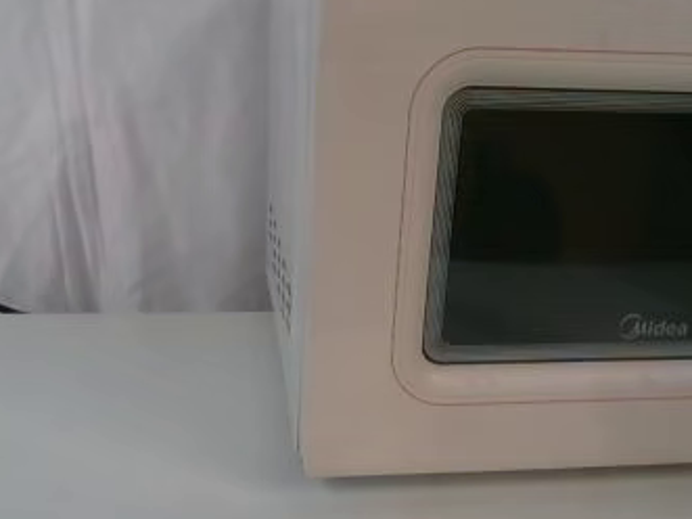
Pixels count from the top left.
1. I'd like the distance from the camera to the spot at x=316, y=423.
~37.9 cm.
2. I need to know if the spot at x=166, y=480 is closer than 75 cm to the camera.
Yes.
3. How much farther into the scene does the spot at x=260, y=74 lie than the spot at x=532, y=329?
~26.2 cm.
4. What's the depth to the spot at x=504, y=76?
~33.7 cm.
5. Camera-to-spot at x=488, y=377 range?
~38.7 cm.
